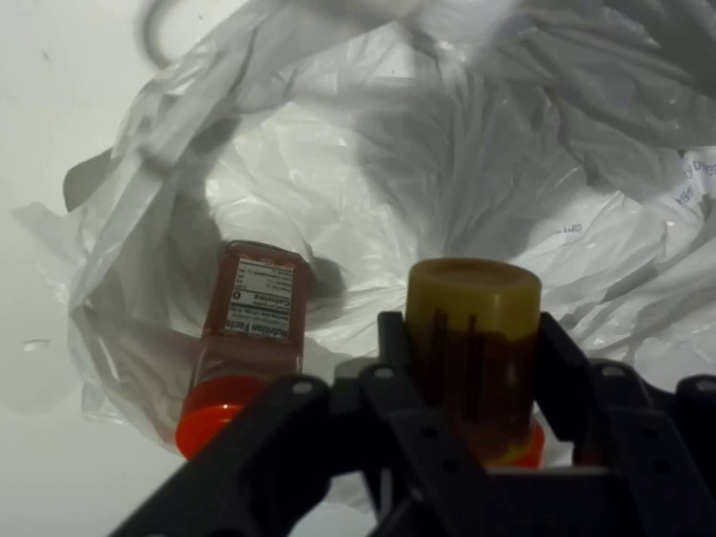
Query: Compare the depth of the point at [104, 60] and the small yellow tub at [473, 294]. Which is farther? Answer in a sentence.
Result: Of the two, the point at [104, 60] and the small yellow tub at [473, 294], the farther is the point at [104, 60].
Query: Could you estimate how far the point at [182, 303] is from the camera? Answer in a sentence.
Result: The depth of the point at [182, 303] is 0.257 m.
Query: What's the camera's distance to the red-capped bottle at [259, 298]? Answer in a sentence.
Result: Relative to the camera, the red-capped bottle at [259, 298] sits at a depth of 0.240 m.
Query: The point at [194, 448] — depth? Answer in a sentence.
Result: From the lens, the point at [194, 448] is about 0.200 m away.
Query: The point at [380, 362] and the point at [528, 139]: which is further from the camera? Answer in a sentence.
Result: Out of the point at [380, 362] and the point at [528, 139], the one further from the camera is the point at [528, 139].
Query: Distance between the small yellow tub at [473, 294] and the point at [104, 60] please
Answer in a sentence.
Result: The small yellow tub at [473, 294] and the point at [104, 60] sit about 0.186 m from each other.
Query: If you stretched a string from the point at [182, 303] straight to the red-capped bottle at [259, 298], how long would it be? Answer in a sentence.
Result: The direct distance between the point at [182, 303] and the red-capped bottle at [259, 298] works out to 0.042 m.
